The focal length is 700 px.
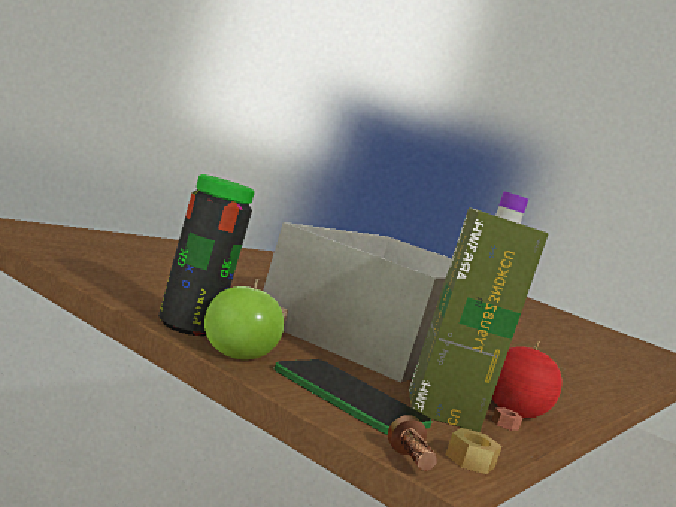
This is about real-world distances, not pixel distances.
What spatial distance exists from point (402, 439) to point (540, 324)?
1067mm

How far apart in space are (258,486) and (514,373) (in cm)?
186.2

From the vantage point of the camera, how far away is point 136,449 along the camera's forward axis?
2431 mm

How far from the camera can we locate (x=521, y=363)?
2.371 feet

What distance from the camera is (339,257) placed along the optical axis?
0.79 metres

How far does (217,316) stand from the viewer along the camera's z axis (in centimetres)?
64.6

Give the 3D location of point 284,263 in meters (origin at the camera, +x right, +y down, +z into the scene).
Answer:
(-0.062, 0.012, 0.824)

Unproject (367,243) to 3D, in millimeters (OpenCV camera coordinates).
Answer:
(44, -14, 1025)

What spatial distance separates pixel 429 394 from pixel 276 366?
0.480 feet

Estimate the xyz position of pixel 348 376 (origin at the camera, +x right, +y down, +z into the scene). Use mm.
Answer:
(10, 122, 688)

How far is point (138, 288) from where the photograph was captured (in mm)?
824

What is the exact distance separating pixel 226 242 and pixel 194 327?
0.293 feet

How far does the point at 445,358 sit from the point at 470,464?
119 mm

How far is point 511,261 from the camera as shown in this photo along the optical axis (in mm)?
633

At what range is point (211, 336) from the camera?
653 millimetres

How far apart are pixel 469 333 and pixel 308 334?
0.744 ft

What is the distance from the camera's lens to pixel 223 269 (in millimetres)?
698

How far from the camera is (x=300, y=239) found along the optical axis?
0.81 meters
